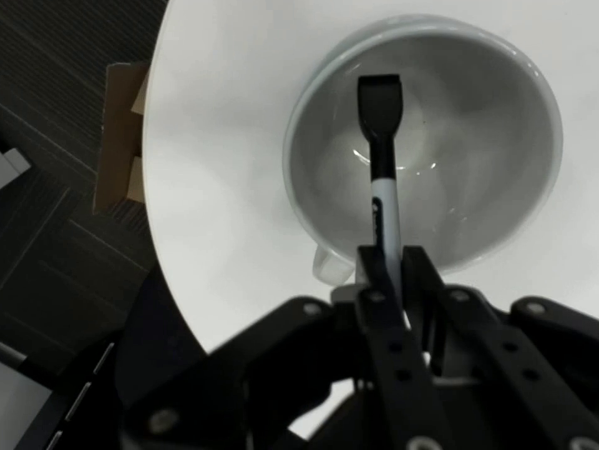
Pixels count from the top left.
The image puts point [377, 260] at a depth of fifteen centimetres.
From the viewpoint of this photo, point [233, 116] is twenty-nine centimetres away.
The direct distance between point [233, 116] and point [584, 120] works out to twenty-one centimetres.
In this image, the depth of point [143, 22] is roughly ninety-four centimetres.
